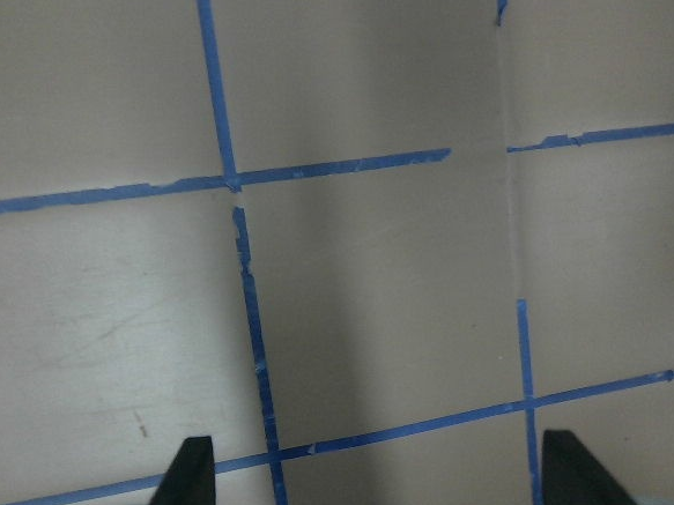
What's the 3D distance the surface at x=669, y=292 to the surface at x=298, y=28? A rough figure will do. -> Approximately 42 centimeters
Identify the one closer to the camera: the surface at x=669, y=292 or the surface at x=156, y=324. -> The surface at x=156, y=324
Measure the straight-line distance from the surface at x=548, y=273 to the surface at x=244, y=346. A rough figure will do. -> Approximately 28 centimeters
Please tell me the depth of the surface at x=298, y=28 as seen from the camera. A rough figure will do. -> Approximately 43 centimeters
